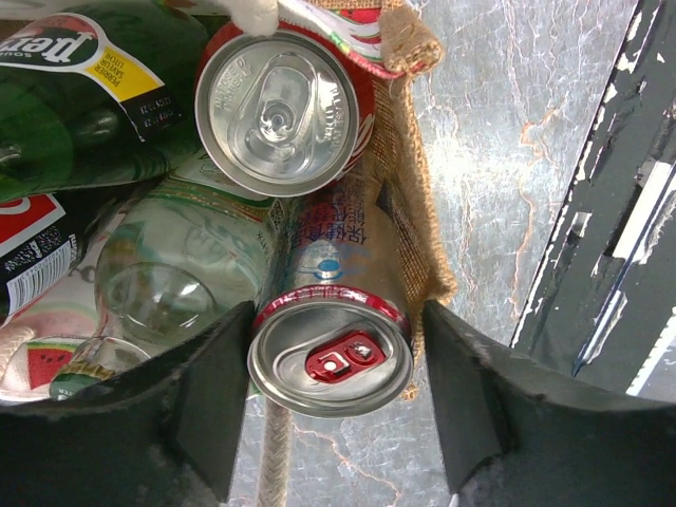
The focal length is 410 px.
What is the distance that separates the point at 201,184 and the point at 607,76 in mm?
232

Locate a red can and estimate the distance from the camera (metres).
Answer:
(277, 106), 0.130 metres

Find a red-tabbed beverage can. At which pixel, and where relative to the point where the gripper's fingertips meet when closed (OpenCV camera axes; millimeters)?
[330,359], offset (-2, 14, -23)

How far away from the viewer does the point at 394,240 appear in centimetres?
14.5

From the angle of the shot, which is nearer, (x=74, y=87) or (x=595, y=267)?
(x=74, y=87)

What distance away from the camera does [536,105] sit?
0.795 feet

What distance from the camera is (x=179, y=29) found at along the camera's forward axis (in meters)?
0.17

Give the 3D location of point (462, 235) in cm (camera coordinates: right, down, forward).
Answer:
(8.1, -1.2, 28.5)

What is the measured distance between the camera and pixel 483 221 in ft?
0.92

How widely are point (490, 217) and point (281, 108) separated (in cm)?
19.1

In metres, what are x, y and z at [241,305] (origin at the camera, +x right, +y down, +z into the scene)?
(-0.033, 0.017, 0.133)

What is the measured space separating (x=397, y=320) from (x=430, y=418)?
0.29 metres

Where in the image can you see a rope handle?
(277, 454)

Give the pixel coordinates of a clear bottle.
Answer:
(181, 275)

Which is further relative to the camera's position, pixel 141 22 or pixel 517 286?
pixel 517 286

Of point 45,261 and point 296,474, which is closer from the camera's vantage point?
point 45,261

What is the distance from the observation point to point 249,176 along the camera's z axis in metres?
0.14

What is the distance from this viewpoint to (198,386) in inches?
3.46

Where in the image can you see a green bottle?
(74,95)

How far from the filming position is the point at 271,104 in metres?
0.13

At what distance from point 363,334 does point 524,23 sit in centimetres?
20.1

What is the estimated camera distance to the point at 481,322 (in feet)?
1.06
